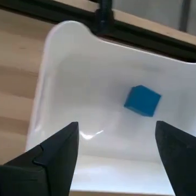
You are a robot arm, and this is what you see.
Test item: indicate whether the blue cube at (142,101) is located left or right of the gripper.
Hmm, right.

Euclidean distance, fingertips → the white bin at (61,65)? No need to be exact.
Something like 14 cm.

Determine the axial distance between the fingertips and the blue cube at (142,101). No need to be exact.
10 cm.

